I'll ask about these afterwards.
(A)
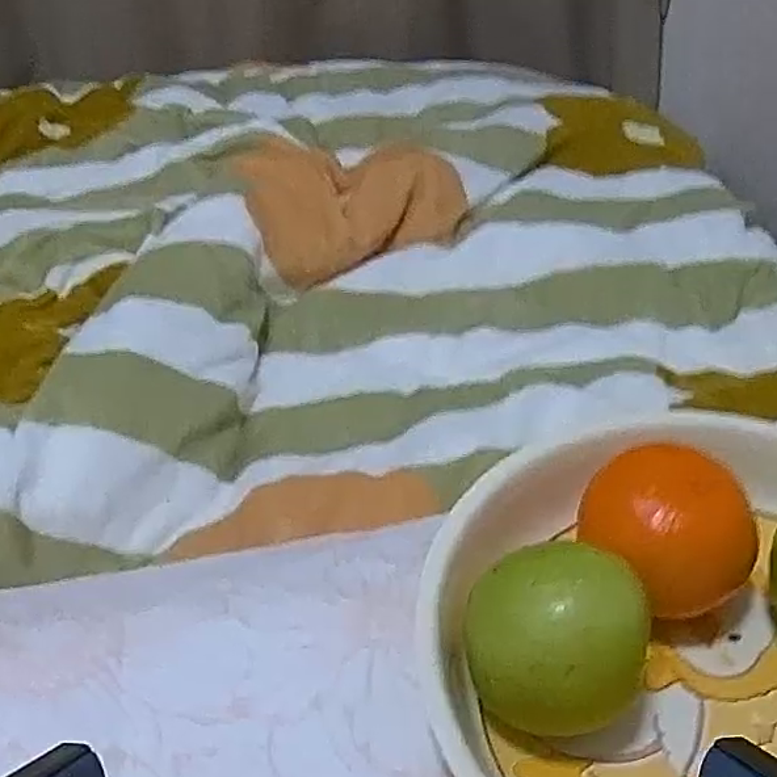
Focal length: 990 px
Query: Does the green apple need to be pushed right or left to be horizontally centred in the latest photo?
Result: left
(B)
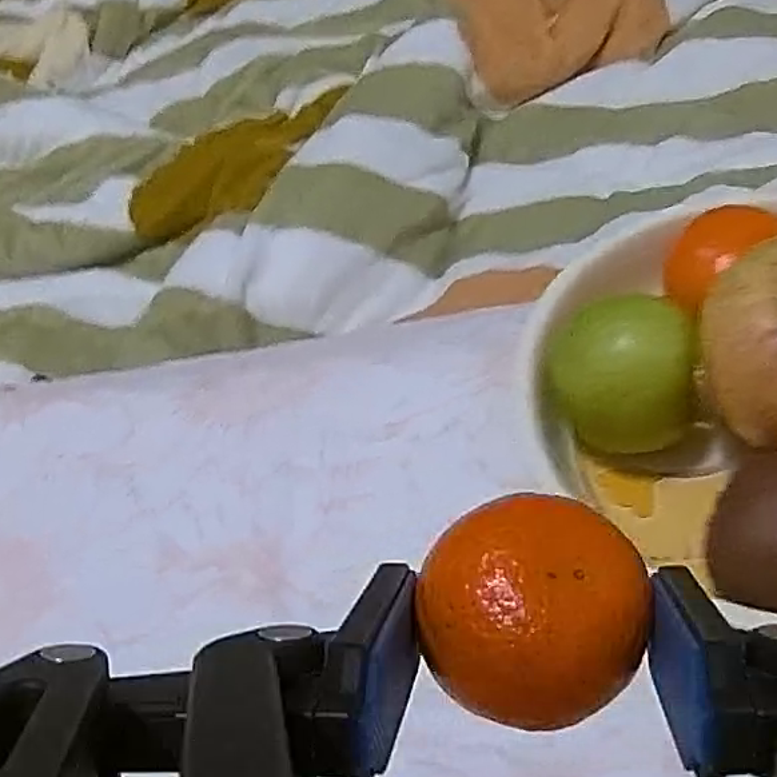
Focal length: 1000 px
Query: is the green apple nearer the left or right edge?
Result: right
